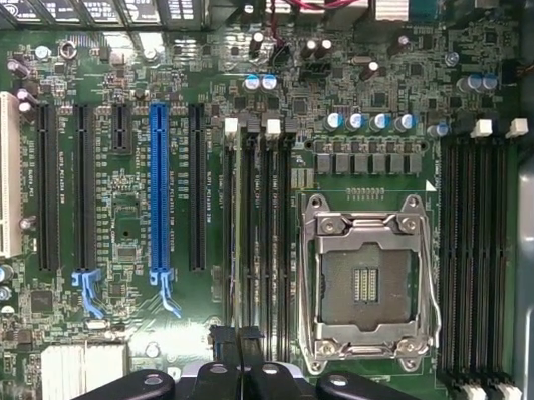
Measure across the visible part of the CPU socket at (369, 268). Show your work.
Physical size ≈ 8.4 cm
Opposite edges: (369, 212), (369, 357)
Apparent size = 357 - 212 = 145 px
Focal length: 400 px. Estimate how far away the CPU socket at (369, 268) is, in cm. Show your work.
Distance = focal length × physical size / apparent size = 400 × 8.4 / 145 = 23.2 cm
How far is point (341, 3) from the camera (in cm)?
19.3
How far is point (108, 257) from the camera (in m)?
0.223
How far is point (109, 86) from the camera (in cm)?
22.0
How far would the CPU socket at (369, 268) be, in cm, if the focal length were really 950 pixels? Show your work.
Distance = focal length × physical size / apparent size = 950 × 8.4 / 145 = 55.0 cm
